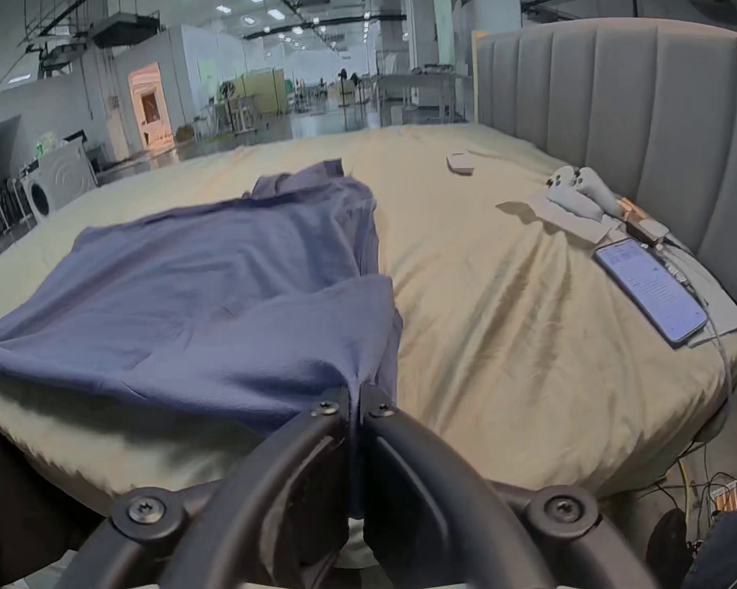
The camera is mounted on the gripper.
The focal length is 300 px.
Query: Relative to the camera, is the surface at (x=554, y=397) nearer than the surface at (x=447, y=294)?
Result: Yes
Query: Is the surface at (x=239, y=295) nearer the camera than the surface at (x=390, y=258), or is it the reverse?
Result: The surface at (x=239, y=295)
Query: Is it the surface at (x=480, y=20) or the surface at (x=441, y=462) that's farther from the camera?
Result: The surface at (x=480, y=20)
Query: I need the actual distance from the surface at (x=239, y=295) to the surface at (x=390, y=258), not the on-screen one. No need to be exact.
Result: Around 17 cm
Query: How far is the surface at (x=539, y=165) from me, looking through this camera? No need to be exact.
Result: Around 55 cm
